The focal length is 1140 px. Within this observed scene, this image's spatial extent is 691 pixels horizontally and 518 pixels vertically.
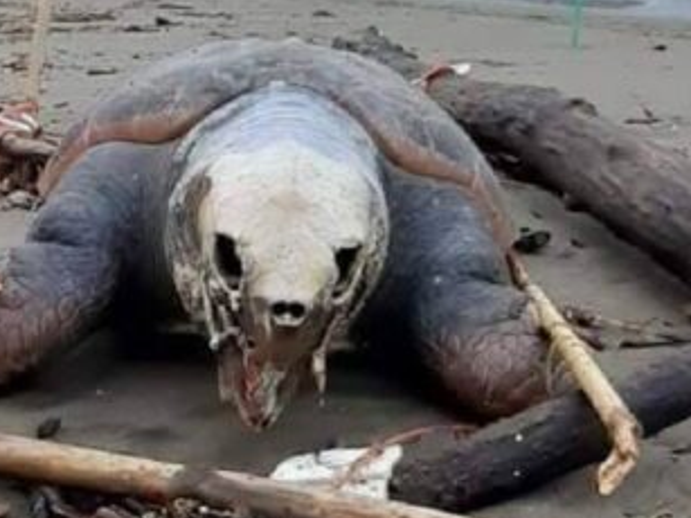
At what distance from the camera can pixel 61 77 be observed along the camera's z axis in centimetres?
851

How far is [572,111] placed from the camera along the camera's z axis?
16.8 feet

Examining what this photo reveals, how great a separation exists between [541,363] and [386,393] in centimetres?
49

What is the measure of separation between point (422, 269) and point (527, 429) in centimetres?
72

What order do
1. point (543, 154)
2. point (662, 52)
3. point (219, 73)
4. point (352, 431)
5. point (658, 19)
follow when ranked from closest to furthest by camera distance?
point (352, 431) → point (219, 73) → point (543, 154) → point (662, 52) → point (658, 19)

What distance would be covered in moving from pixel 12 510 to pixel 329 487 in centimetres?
65

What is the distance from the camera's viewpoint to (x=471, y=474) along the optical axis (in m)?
2.43

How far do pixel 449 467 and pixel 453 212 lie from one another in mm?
1001

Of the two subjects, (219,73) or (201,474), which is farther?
(219,73)

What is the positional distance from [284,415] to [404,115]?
1051mm

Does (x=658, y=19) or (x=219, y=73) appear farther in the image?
(x=658, y=19)

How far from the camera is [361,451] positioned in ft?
8.56

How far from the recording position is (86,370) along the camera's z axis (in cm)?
317

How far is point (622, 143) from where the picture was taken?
464 centimetres

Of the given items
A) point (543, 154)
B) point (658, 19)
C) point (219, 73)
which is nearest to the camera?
point (219, 73)

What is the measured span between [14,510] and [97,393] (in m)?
0.66

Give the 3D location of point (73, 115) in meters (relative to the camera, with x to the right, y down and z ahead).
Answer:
(-1.67, -0.88, 6.91)

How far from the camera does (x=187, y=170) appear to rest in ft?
9.48

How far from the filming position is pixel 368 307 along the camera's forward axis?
123 inches

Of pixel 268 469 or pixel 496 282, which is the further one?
pixel 496 282

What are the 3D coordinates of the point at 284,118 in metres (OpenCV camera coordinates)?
(-0.16, -0.37, 2.96)

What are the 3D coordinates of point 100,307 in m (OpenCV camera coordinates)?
(-0.65, 0.13, 3.04)

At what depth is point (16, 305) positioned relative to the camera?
2.91m
